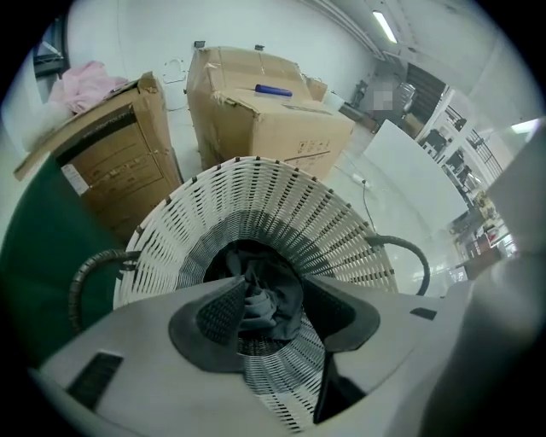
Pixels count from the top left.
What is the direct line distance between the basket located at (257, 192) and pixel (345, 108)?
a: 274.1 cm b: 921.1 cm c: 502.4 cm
c
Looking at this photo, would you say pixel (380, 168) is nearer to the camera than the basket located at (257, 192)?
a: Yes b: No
b
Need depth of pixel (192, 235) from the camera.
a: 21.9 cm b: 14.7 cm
a
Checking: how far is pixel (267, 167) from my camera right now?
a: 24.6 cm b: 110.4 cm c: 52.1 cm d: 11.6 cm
a
